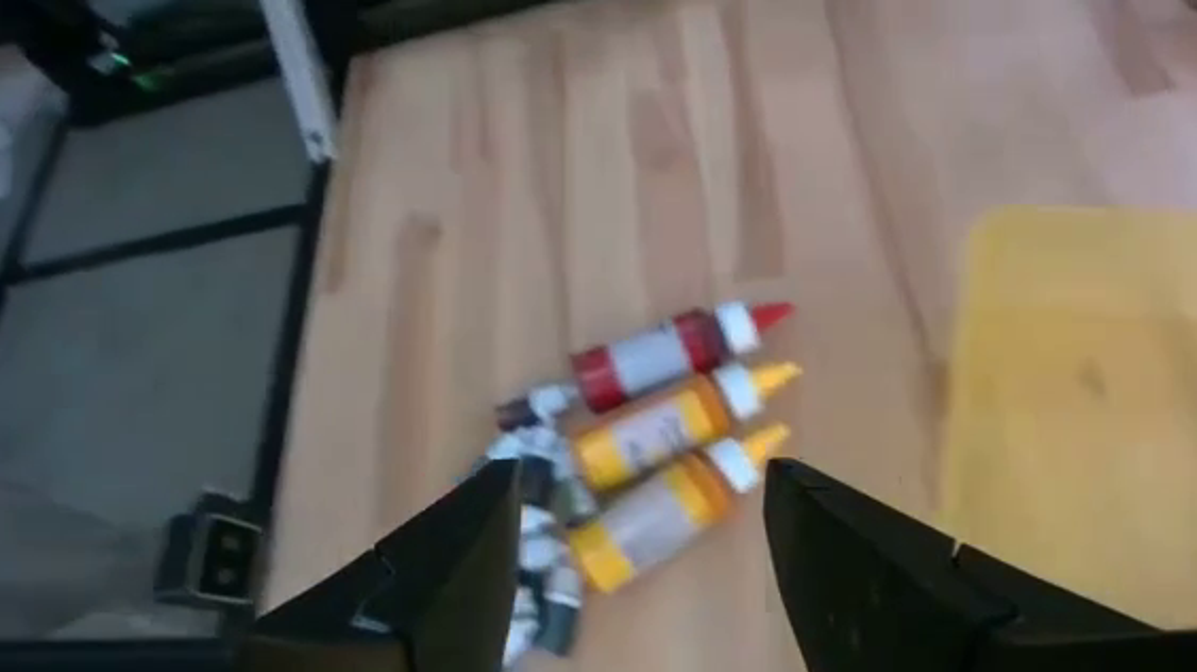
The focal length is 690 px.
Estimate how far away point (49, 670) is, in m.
0.035
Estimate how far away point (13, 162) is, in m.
2.194
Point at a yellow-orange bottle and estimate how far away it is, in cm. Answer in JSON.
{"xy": [672, 507], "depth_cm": 32.2}
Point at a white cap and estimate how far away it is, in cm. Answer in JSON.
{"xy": [734, 315], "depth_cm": 35.9}
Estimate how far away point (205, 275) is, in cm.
174.0
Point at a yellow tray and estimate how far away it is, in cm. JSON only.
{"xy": [1108, 488], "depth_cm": 30.7}
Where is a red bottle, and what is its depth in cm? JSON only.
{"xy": [626, 368], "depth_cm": 35.8}
